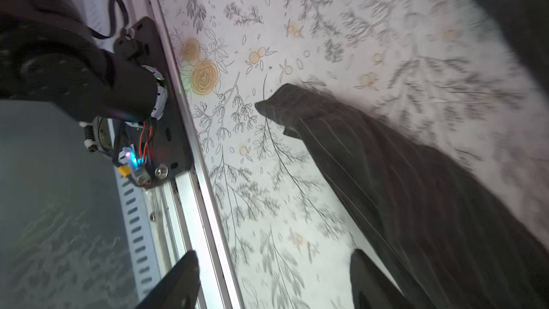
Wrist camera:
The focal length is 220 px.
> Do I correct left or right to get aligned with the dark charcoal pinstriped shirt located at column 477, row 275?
right
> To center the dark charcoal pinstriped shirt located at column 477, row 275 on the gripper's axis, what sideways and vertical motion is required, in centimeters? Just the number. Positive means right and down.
[13.6, 5.3]
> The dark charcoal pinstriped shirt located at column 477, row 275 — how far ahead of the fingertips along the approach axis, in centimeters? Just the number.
2.8
